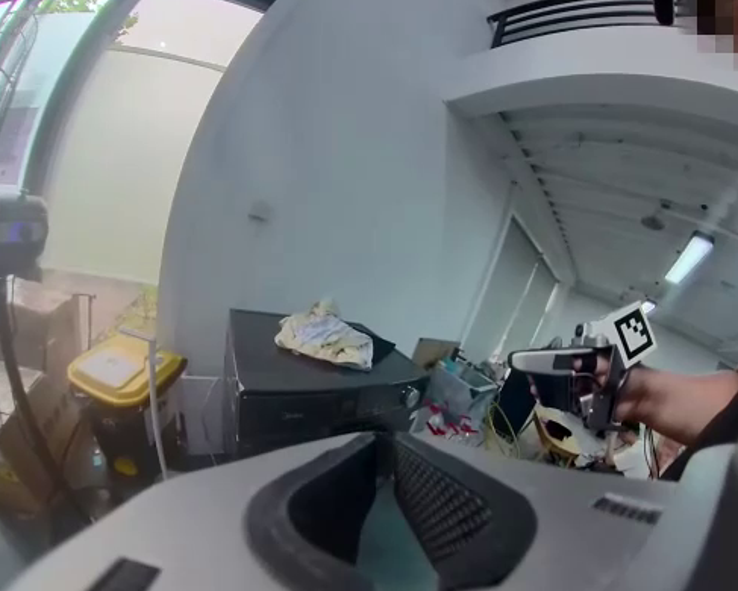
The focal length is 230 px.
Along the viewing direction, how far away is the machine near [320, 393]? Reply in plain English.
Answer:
The machine near [320, 393] lies at roughly 477 millimeters from the camera.
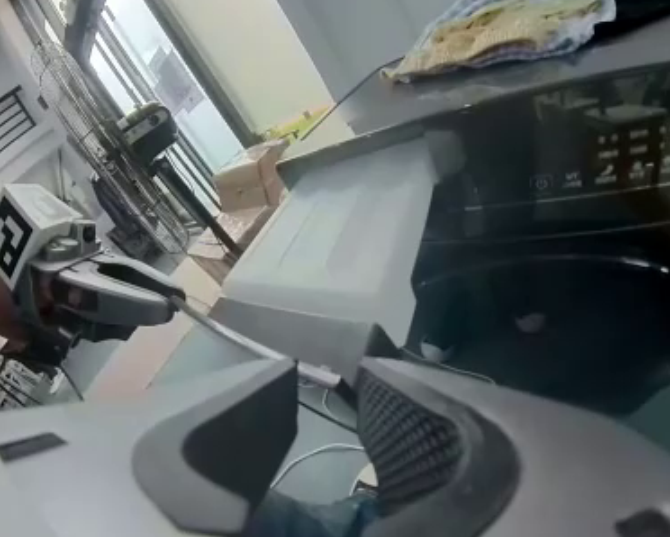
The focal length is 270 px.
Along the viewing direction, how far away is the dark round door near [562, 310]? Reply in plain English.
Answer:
The dark round door near [562, 310] lies at roughly 255 millimeters from the camera.
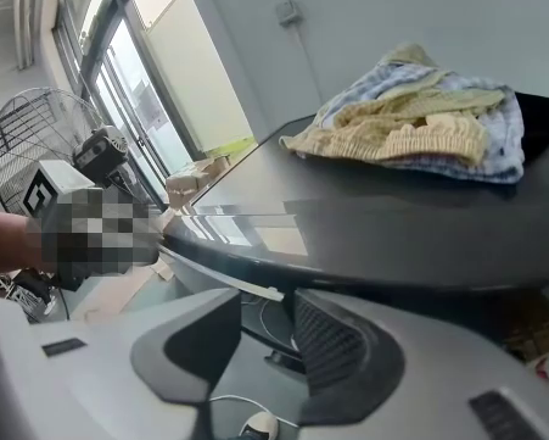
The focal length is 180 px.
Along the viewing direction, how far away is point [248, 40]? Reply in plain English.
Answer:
Point [248, 40] lies at roughly 566 millimeters from the camera.
